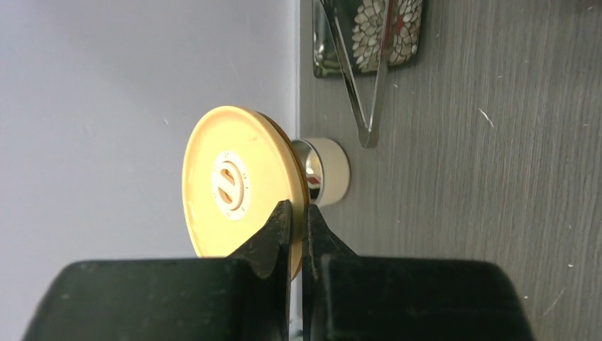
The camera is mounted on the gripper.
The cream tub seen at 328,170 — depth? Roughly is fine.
46 centimeters
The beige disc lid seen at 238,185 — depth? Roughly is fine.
17 centimeters
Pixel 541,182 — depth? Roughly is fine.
29 centimeters
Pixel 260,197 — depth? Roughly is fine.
16 centimeters
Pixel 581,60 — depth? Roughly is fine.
26 centimeters
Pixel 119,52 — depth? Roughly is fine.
42 centimeters
